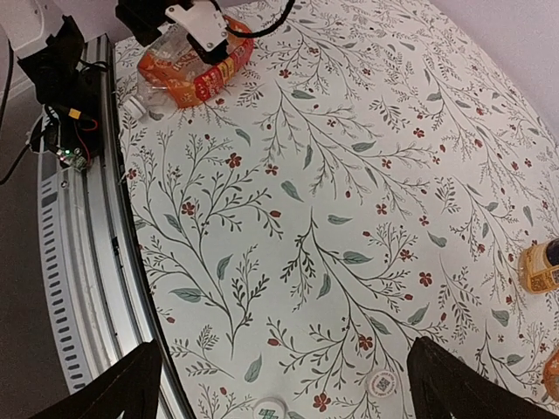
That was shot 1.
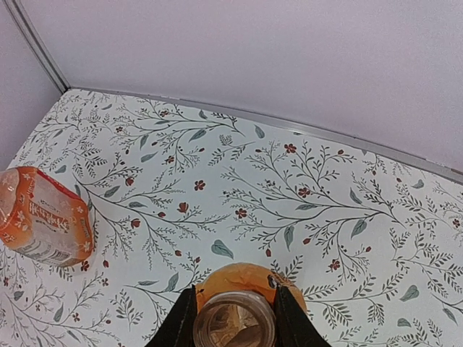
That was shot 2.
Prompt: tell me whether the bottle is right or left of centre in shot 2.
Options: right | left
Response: left

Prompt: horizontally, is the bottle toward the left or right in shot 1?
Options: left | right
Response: right

